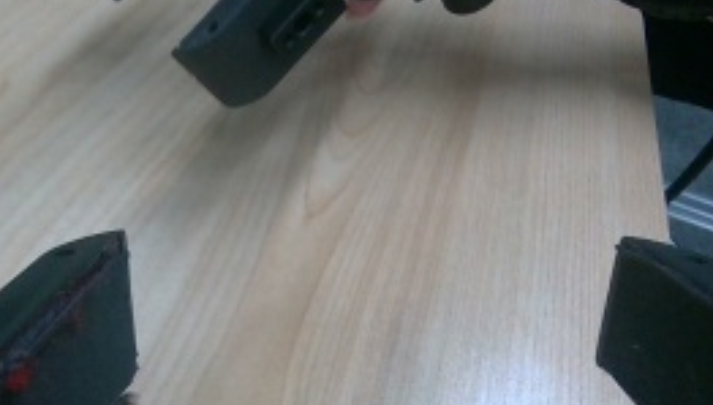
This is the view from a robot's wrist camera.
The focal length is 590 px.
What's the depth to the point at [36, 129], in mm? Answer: 208 mm from the camera.
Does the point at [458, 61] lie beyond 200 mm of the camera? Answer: yes
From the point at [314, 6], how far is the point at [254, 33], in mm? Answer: Roughly 17 mm.
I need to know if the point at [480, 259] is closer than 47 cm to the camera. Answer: yes
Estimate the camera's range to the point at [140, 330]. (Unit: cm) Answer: I'd say 16.2 cm.
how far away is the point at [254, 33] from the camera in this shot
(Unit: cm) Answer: Looks like 13.9 cm.
